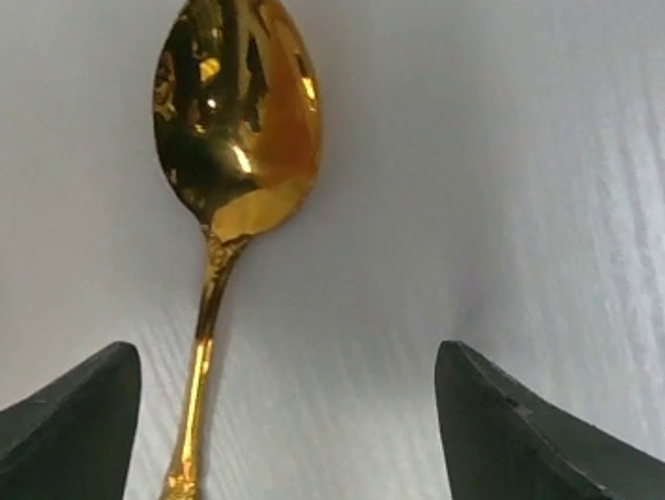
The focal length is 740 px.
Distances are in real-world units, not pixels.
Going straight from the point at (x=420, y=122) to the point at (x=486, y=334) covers 0.05 m.
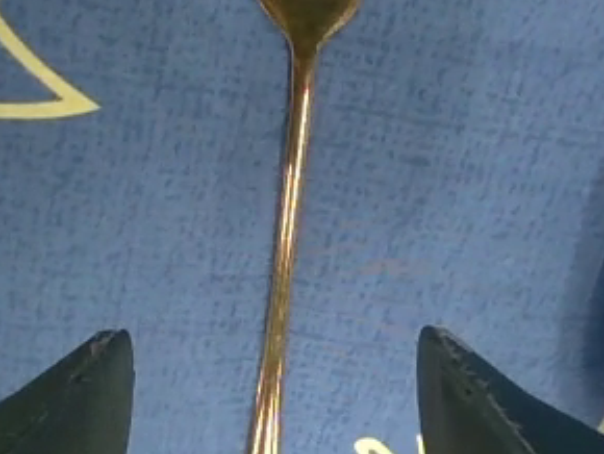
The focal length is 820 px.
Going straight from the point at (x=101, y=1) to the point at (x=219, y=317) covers 0.08 m.
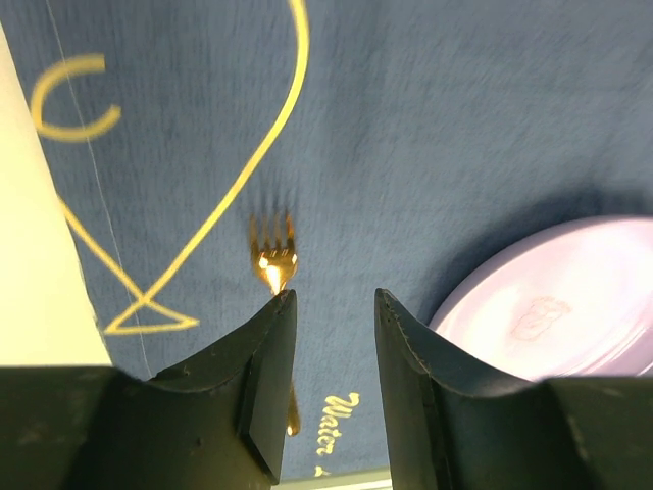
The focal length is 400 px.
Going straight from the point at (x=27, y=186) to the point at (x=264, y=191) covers 0.10 m.
